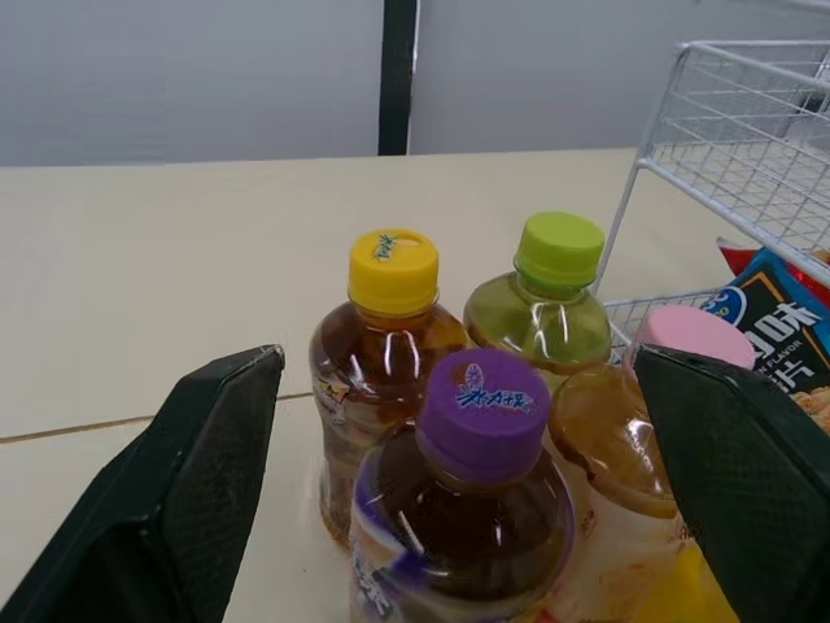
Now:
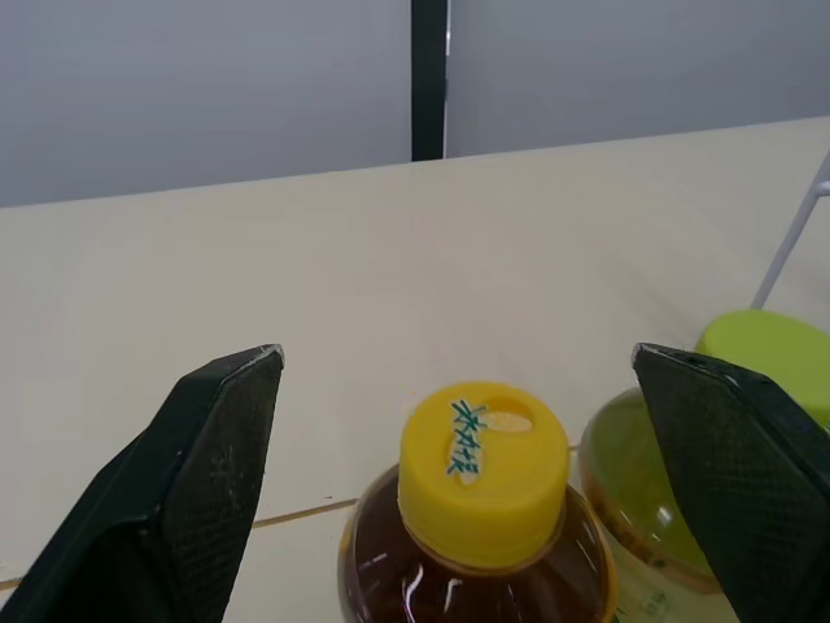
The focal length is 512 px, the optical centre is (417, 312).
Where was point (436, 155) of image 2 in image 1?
[400, 151]
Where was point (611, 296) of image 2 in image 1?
hidden
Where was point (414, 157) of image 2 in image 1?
[380, 152]
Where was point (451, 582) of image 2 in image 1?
moved
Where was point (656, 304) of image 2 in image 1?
hidden
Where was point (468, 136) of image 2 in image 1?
[425, 140]
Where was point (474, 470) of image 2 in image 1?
moved
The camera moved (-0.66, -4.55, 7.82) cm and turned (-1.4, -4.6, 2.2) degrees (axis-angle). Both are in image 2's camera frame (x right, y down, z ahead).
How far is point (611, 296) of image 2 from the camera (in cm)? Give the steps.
Same point in image 1: hidden, so can't triangulate
Depth by eye ≈ 35.5 cm
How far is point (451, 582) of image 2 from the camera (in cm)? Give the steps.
Same point in image 1: it moved, so can't triangulate
Depth by eye ≈ 9.7 cm
